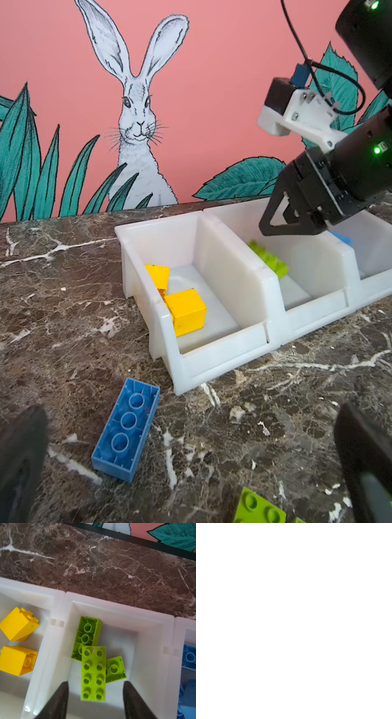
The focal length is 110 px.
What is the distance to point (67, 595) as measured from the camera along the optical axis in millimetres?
124

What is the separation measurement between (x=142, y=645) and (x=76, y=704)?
133 mm

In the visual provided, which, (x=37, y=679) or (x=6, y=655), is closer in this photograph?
(x=37, y=679)

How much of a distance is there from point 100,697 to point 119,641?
84mm

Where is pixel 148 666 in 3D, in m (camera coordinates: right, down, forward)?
(0.057, 0.049, 0.125)

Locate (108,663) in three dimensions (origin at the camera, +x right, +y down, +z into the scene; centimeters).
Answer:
(1.7, 6.1, 16.9)

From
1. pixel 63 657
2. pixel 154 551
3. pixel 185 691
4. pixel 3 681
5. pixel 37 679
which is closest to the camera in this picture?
pixel 37 679

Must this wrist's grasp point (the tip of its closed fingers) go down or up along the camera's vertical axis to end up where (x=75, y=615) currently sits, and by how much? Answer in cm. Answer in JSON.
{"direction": "up", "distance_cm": 6.0}

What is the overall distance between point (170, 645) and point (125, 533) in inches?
9.99

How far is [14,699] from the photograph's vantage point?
0.17 meters

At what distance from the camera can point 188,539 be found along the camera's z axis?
229 millimetres

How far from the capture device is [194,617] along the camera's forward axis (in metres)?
0.20

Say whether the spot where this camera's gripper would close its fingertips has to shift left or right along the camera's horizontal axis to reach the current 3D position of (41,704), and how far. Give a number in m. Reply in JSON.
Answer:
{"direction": "left", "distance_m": 0.052}

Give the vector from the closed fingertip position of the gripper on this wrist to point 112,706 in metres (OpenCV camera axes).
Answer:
(0.026, 0.070, 0.075)

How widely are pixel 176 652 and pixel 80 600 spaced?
0.11 meters

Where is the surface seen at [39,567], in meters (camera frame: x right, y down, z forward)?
(-0.117, -0.099, 0.220)

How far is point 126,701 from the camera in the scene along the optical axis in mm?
78

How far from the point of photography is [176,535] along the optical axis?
0.23 metres

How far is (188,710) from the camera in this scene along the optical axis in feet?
0.41

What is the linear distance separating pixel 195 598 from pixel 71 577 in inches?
9.00

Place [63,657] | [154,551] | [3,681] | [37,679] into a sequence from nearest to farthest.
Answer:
1. [37,679]
2. [63,657]
3. [3,681]
4. [154,551]

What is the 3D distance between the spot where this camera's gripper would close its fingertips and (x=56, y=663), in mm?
45

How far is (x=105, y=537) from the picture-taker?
23.0cm

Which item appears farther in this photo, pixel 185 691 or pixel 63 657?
pixel 185 691

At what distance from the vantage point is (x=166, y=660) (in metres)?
0.11

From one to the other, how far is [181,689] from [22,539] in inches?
14.96
